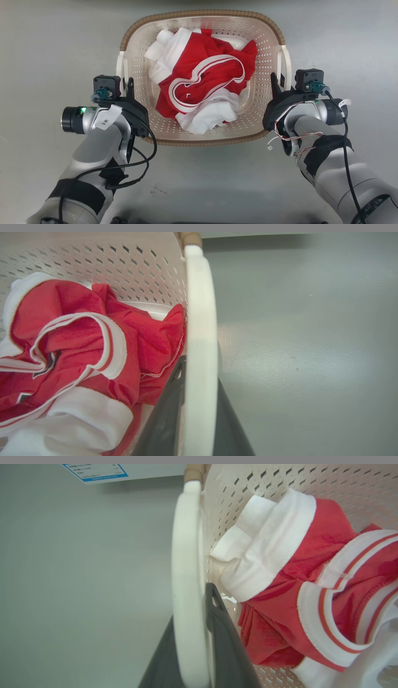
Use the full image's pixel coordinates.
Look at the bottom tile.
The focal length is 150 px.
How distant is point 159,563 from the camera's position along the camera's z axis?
25.2 centimetres

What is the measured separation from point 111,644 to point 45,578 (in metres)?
0.164

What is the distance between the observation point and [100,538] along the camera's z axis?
0.254 metres

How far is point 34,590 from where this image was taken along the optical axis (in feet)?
0.829

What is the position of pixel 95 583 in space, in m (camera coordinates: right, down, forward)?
(-0.175, 0.001, 0.252)

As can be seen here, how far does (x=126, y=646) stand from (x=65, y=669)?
0.386 feet

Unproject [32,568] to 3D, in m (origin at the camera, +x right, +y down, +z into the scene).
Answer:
(-0.295, -0.026, 0.254)

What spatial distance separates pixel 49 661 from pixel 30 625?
0.232 ft

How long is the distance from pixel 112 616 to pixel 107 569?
7.9cm

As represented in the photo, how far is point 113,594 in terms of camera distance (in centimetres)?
25.1

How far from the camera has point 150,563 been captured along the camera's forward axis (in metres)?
0.253

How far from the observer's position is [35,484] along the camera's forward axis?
25.5 cm

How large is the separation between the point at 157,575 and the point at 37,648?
24.8 centimetres

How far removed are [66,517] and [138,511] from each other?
0.423ft

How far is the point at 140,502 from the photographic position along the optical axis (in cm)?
25.4

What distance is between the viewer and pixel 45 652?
248mm

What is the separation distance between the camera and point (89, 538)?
0.833 ft

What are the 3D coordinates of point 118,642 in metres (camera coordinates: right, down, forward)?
(-0.132, 0.099, 0.246)
